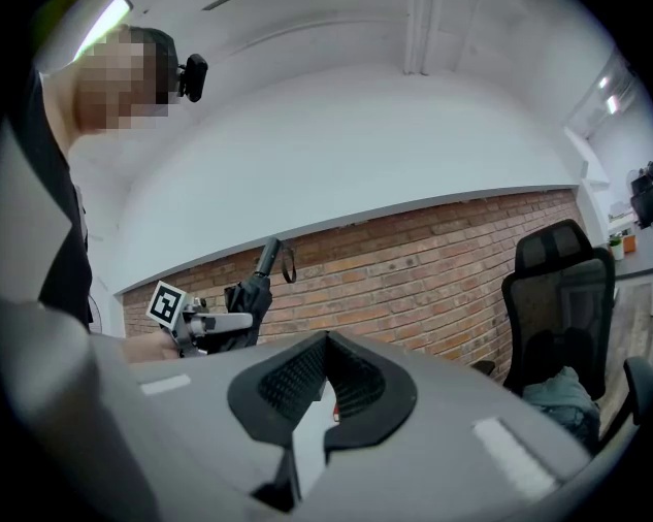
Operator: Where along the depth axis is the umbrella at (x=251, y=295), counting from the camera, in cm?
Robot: 25.5
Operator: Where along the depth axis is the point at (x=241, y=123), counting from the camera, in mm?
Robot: 853
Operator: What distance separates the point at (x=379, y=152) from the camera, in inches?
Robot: 24.7
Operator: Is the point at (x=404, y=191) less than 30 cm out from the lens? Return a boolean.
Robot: False
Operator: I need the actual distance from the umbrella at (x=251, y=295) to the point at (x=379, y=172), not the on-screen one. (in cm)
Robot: 67.6
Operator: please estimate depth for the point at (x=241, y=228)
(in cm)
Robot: 66.4
